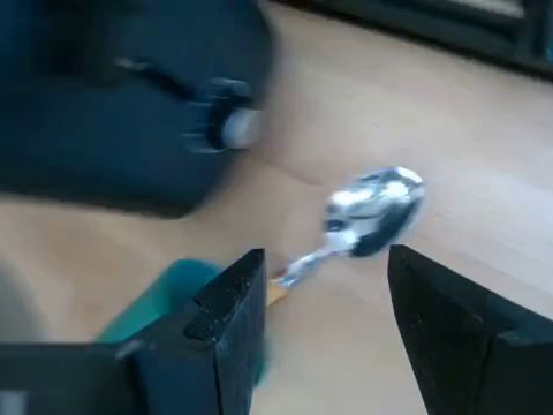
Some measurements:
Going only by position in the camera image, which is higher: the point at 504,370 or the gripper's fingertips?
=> The gripper's fingertips.
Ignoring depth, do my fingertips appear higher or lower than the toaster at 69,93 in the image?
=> Lower.
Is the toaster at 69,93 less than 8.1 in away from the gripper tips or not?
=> Yes.
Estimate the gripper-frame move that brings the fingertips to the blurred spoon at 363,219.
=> 1.3 in to the right, 1.1 in down, 4.1 in forward.
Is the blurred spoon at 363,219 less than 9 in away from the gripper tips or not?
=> Yes.
